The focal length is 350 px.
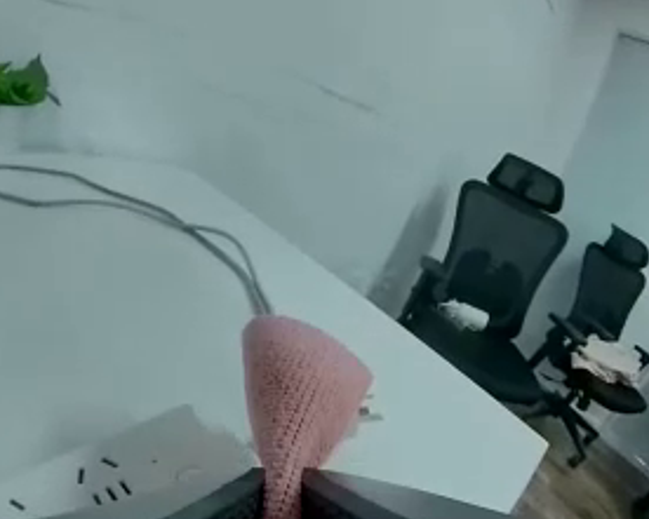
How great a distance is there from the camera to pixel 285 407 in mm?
104

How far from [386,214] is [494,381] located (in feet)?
2.677

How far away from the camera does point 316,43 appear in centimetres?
96.0

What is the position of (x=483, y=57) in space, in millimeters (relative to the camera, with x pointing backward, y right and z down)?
(-1485, 728, -931)

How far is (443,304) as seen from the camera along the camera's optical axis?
1.536 m

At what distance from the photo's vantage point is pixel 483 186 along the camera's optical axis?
153.5cm

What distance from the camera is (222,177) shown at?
96.5cm

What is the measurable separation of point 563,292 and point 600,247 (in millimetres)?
481

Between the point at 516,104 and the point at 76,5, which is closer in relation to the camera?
the point at 76,5

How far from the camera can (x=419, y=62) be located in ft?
4.131

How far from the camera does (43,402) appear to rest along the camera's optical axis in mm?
162

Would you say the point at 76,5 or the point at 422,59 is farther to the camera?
the point at 422,59

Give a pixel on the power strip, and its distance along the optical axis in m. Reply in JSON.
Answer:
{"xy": [116, 477], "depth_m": 0.122}

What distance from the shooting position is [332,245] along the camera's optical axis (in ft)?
4.698

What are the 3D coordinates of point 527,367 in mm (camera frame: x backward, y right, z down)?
(-1296, 823, 417)

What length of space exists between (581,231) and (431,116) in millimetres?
1442

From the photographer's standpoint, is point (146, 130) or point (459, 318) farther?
point (459, 318)

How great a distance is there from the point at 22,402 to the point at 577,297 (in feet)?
7.488

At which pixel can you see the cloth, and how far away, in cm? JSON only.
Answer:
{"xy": [302, 383], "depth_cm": 11.0}

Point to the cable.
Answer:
(116, 210)
